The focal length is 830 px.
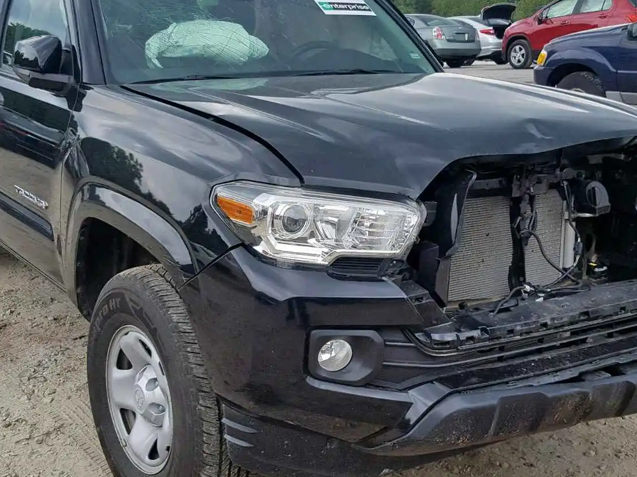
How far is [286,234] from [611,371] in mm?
1075

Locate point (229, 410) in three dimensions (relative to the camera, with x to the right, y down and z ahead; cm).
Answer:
(-24, 47, 226)

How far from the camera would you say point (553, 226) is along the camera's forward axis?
2.73 meters

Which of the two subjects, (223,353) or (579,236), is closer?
(223,353)

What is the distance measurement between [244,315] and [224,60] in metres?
1.48

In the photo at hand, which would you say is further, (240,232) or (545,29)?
(545,29)

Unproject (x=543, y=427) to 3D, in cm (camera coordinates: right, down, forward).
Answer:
(62, 52, 232)

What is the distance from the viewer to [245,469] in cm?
238

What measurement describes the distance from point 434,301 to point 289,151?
0.57m

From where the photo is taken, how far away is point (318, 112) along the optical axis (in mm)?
2563

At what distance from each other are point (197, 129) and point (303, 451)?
3.20 ft

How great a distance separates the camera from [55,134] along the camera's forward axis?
306 cm

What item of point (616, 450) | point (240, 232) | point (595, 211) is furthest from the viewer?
point (616, 450)

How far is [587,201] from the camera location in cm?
269

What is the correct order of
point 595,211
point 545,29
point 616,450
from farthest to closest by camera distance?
1. point 545,29
2. point 616,450
3. point 595,211

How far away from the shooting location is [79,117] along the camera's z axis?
9.61 feet

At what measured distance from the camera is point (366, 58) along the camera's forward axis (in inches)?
145

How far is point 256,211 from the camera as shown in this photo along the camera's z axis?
7.11ft

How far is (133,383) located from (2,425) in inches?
38.0

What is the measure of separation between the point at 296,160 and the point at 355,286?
15.0 inches

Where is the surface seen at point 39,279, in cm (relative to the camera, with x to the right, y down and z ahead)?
(-174, 25, 511)

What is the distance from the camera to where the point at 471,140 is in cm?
238

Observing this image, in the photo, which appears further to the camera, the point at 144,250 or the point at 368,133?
the point at 144,250
